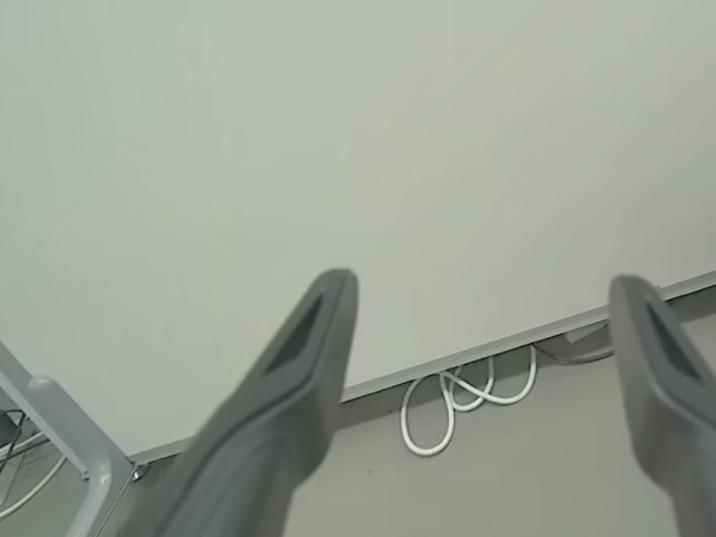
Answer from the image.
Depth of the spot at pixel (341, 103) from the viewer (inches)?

Depth: 26.5 in.

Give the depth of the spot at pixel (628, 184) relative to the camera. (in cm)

66.7 cm or so.

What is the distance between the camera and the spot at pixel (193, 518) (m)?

Estimated at 0.070 m.

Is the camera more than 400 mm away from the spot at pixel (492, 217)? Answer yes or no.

yes

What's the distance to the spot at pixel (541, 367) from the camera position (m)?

The depth is 0.842 m.

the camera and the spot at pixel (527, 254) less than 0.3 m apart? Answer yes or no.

no

